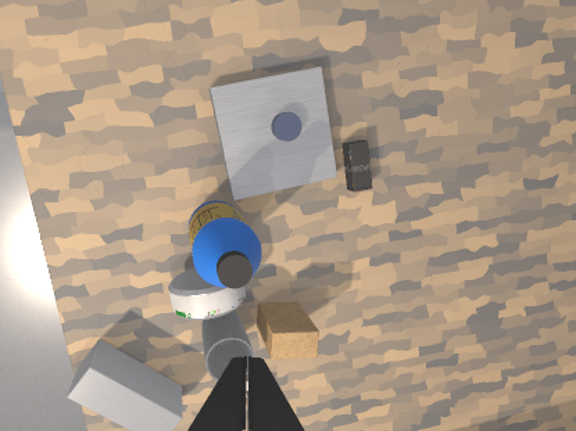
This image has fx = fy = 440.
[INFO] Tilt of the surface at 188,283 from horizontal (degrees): 90 deg
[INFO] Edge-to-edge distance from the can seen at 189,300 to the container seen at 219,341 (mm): 23 millimeters
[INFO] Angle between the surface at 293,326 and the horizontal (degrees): 88 deg
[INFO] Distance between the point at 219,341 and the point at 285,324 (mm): 80 millimeters
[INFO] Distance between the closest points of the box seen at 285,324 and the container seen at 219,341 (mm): 19 millimeters
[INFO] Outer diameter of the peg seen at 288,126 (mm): 32 millimeters
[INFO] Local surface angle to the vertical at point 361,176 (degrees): 89 deg
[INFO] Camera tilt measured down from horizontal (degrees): 71 deg
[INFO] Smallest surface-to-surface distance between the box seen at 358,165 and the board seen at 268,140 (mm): 17 millimeters
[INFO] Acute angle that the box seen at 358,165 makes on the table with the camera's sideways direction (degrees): 81 deg
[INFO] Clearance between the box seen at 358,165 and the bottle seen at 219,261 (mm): 138 millimeters
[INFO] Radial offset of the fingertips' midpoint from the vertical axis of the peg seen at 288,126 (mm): 137 millimeters
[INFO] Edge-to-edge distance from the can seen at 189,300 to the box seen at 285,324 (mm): 37 millimeters
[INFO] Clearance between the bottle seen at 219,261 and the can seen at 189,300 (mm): 10 millimeters
